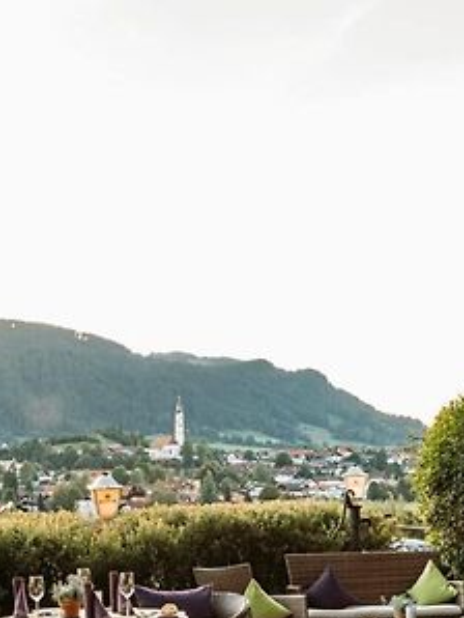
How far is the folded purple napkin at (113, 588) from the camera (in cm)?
702.0
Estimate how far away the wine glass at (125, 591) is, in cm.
666.4
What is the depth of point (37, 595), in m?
6.36
